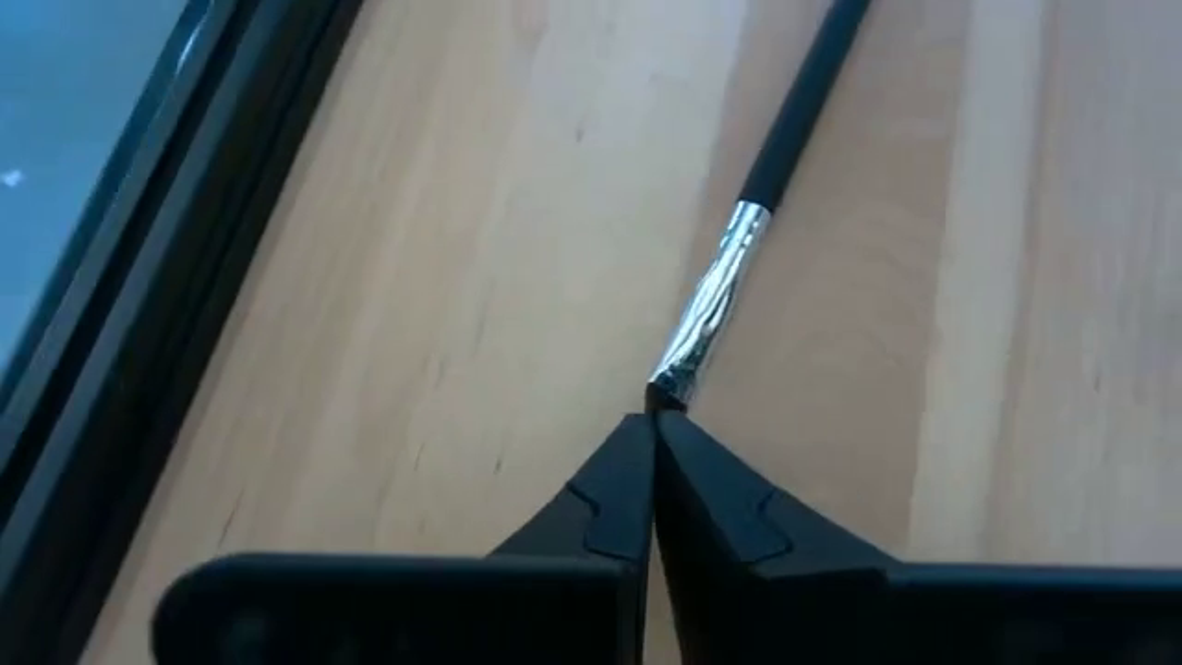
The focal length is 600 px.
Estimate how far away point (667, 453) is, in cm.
8.7
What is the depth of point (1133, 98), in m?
0.110
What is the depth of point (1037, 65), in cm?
11.5
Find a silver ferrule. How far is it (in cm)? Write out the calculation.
Location: (711, 302)
Opposite edges: (667, 394), (761, 206)
Apparent size = √((761 - 667)² + (394 - 206)²) = 210 px
Actual size ≈ 4.1 cm
Depth = focal length · actual size / apparent size = 600 · 4.1 / 210 = 11.7 cm
